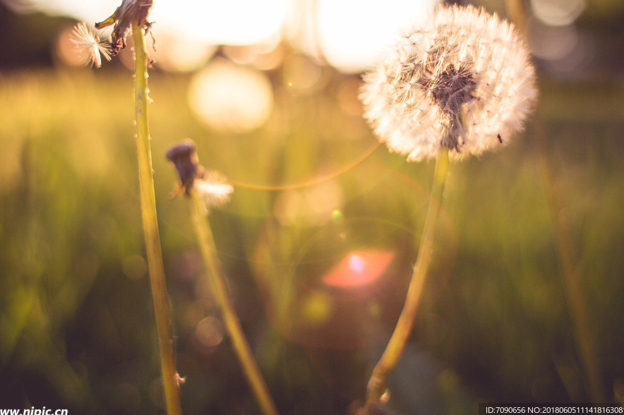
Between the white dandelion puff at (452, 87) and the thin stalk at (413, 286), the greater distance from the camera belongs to the white dandelion puff.
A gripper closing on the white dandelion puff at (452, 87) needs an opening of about 0.05 m.
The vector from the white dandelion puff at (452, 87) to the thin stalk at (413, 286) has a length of 0.06 m.
